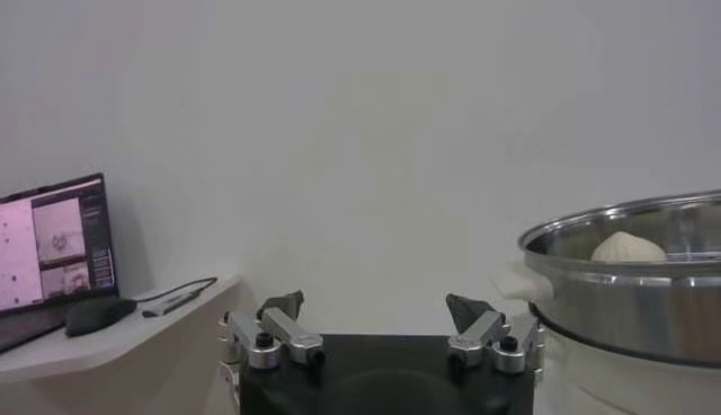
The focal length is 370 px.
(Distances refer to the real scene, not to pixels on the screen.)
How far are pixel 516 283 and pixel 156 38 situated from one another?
80.2 cm

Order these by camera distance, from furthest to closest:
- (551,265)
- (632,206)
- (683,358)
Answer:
(632,206), (551,265), (683,358)

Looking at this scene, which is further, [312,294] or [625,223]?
[312,294]

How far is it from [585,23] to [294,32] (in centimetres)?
51.0

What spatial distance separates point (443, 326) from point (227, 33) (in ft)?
2.301

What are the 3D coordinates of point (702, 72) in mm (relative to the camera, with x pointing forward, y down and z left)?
(590, -219, -546)

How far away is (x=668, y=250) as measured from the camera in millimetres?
447

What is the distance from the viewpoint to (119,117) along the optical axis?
76.5cm

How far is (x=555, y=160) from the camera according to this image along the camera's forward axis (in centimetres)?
64.2

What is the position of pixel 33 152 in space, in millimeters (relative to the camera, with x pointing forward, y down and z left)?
(797, -123, 716)

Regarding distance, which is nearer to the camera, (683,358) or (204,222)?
(683,358)

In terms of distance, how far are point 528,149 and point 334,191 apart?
358 millimetres

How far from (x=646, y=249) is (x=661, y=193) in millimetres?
289

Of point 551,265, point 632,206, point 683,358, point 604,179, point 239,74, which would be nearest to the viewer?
point 683,358

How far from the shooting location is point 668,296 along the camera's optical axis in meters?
0.258

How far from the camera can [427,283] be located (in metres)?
0.696

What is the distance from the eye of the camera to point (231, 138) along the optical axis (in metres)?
0.731

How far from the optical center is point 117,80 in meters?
0.762

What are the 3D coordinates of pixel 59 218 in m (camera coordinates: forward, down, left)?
(0.735, 0.018, 0.608)

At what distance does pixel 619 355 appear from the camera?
0.292 meters

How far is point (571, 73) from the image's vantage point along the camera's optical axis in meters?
0.626

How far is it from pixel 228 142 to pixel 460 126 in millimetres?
447

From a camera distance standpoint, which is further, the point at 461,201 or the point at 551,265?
the point at 461,201
